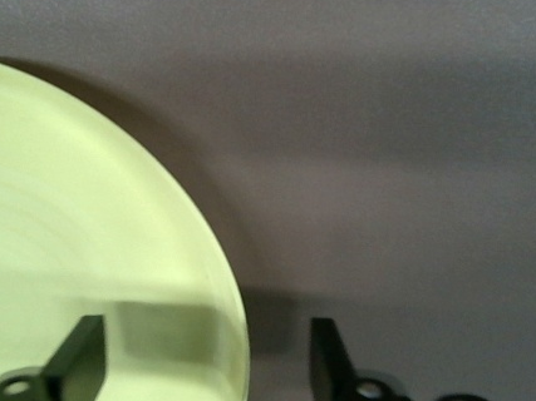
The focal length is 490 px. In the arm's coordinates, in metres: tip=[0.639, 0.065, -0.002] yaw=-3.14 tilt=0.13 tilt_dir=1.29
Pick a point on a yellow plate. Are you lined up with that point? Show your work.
Yellow plate: at (5, 214)
Spot straight below the gripper: (212, 340)
Offset right in the image ~ -0.062 m
Offset up in the image ~ 0.047 m
Image right, in the arm's axes = (cos(yaw), sin(yaw)) = (cos(-3.14), sin(-3.14)) = (-1.000, -0.002)
Image up, in the arm's axes = (-sin(yaw), cos(yaw)) = (0.002, -1.000)
Move = offset right * image right + offset up * image up = -0.062 * (-1.000, -0.002) + 0.047 * (0.002, -1.000) = (0.062, -0.047) m
Target = tip + move = (0.639, 0.065) + (0.062, -0.047) = (0.701, 0.018) m
Distance to move = sqrt(0.062**2 + (-0.047)**2) = 0.078 m
Lined up (within 0.02 m)? 0.078 >= 0.02, so no
